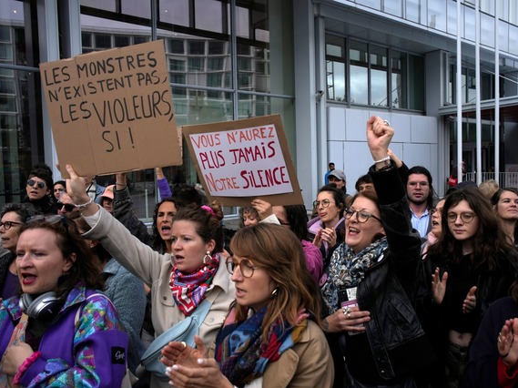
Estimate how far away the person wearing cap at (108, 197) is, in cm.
446.1
